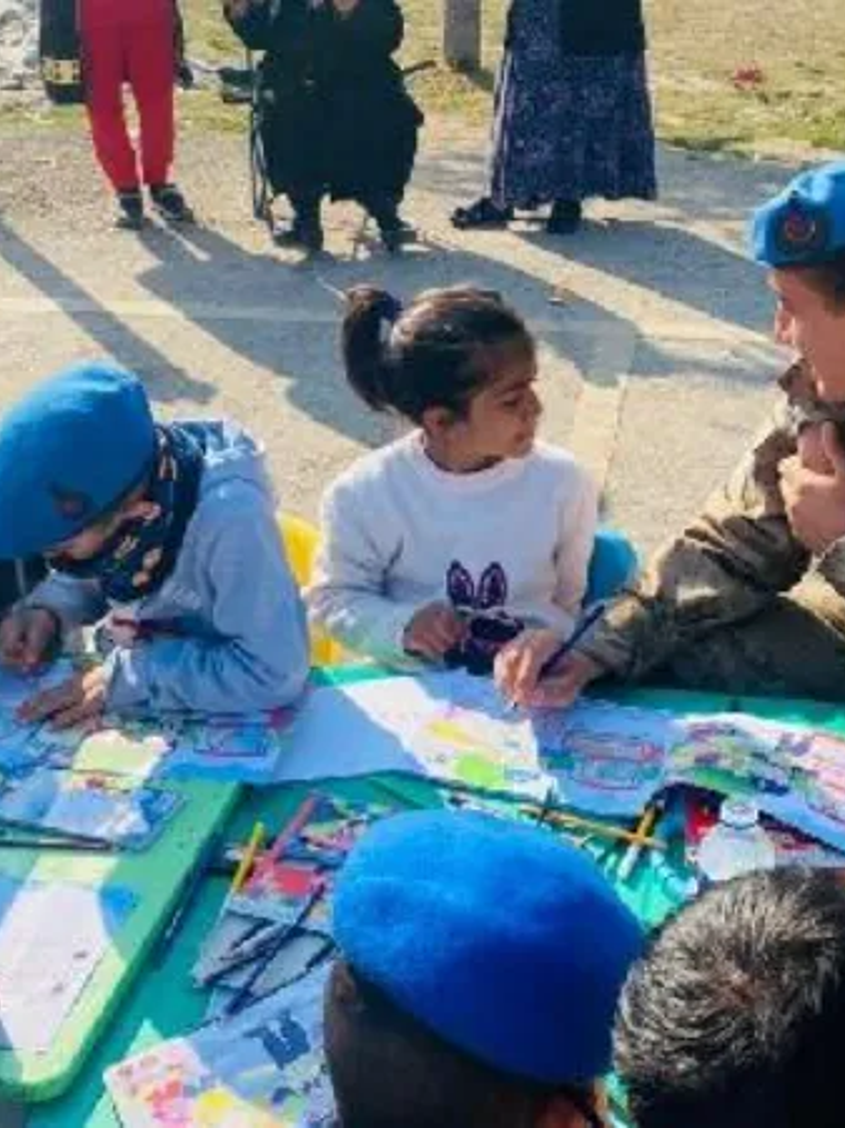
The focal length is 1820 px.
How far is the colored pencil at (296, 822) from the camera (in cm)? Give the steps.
Edges: (317, 795), (270, 859)
Actual span across the line of sight ≈ 11.0 cm
Span in pixels = √((317 - 270)² + (859 - 795)²) = 79 px
Distance = focal length × actual span / span in pixels = 1820 × 11.0 / 79 = 253.4 cm
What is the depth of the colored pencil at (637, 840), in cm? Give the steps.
Edges: (658, 800), (624, 879)
Actual span across the line of sight ≈ 11.9 cm
Span in pixels = √((658 - 624)² + (879 - 800)²) = 86 px
Distance = focal length × actual span / span in pixels = 1820 × 11.9 / 86 = 251.8 cm
